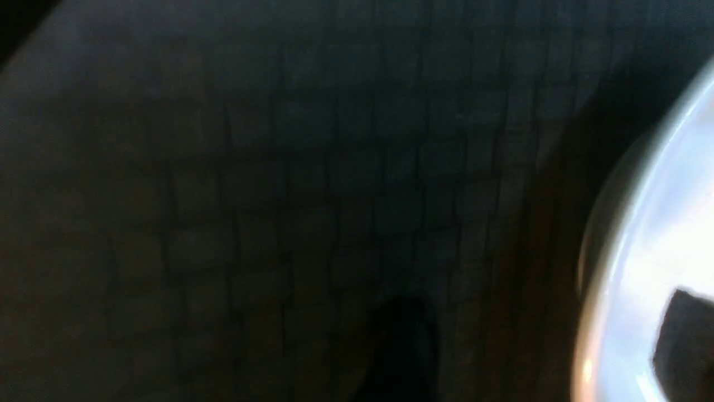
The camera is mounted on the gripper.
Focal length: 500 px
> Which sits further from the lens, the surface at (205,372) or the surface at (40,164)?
Ranking the surface at (40,164) and the surface at (205,372) by depth, the farther comes out as the surface at (205,372).
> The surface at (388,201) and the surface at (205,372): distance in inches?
The distance of the surface at (388,201) from the surface at (205,372) is about 2 inches.
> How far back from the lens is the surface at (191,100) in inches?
From where the picture was taken, the surface at (191,100) is about 3 inches away.
